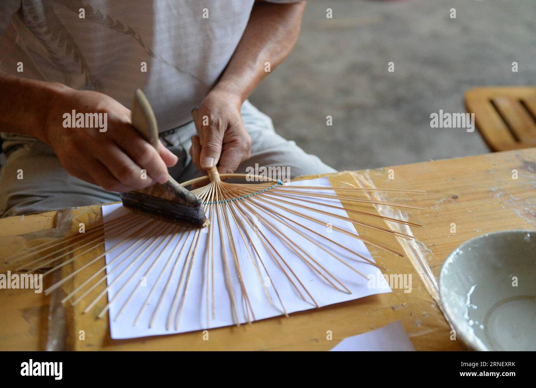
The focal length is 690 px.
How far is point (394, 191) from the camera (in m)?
0.894
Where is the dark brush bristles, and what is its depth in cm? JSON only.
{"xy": [165, 210], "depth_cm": 83.8}
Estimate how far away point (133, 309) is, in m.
0.741
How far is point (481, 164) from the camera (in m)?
0.938
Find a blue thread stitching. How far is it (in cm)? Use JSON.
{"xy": [243, 196], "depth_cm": 89.3}
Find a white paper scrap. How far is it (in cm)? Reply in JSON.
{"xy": [218, 272], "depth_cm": 77.9}
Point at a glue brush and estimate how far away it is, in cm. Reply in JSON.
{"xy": [166, 192], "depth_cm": 82.0}
